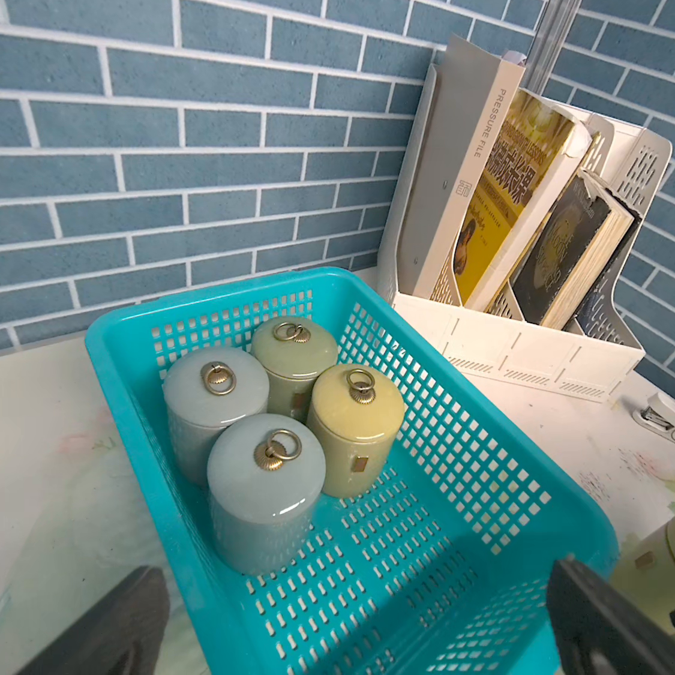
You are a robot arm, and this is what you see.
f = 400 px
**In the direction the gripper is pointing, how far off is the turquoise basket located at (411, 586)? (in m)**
Roughly 0.147 metres.

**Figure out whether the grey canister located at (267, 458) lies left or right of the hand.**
Left.

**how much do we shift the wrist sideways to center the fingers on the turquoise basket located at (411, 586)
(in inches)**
Right by 1.8 inches.

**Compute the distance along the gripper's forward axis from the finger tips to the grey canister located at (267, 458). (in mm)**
Roughly 145 millimetres.

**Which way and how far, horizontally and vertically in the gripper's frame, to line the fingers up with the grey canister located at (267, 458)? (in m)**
Left by 0.060 metres; down by 0.099 metres.

